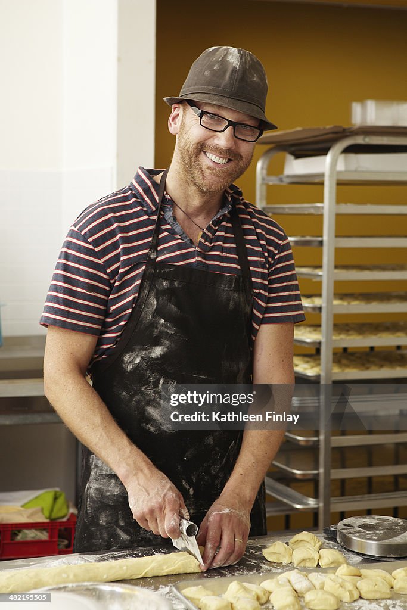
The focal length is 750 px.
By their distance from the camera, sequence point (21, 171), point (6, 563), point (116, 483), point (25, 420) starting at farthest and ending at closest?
point (21, 171) → point (25, 420) → point (116, 483) → point (6, 563)

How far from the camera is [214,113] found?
1773mm

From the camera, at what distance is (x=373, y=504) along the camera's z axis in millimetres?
3215

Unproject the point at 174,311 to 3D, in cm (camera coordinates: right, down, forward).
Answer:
(-7, 2, 187)

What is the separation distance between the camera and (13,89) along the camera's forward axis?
12.4ft

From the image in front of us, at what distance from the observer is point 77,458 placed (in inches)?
135

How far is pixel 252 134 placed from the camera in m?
1.82

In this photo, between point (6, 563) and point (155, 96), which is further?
point (155, 96)

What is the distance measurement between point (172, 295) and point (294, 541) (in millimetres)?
644

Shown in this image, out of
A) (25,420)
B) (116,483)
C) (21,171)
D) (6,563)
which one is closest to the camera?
(6,563)

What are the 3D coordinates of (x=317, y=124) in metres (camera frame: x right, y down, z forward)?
(0.66, -1.05, 4.38)

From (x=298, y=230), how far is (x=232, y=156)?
8.67 ft

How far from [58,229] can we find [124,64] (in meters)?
1.23

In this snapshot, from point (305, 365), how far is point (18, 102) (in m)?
1.94

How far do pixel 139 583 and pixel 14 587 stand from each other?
0.76 feet

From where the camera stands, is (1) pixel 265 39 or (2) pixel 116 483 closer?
(2) pixel 116 483

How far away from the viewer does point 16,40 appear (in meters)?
3.75

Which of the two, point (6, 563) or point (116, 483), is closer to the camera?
point (6, 563)

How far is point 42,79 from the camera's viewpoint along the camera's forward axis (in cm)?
382

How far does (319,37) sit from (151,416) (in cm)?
314

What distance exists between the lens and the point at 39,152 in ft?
12.7

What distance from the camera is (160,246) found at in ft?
6.11

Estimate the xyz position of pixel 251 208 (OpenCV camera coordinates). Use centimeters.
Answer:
(13, -26, 205)
